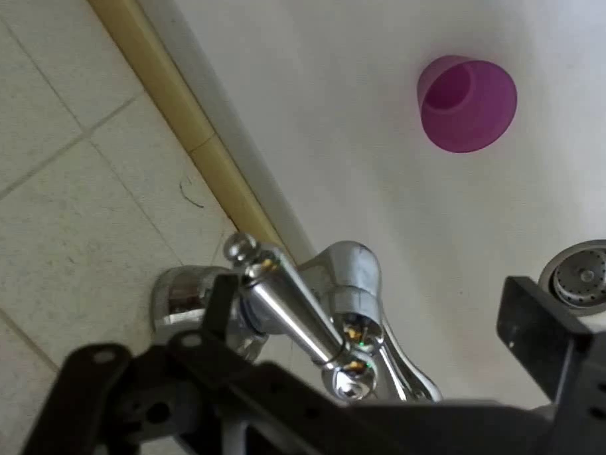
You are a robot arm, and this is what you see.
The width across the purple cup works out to 7.9cm.
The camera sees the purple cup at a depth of 39.7cm.
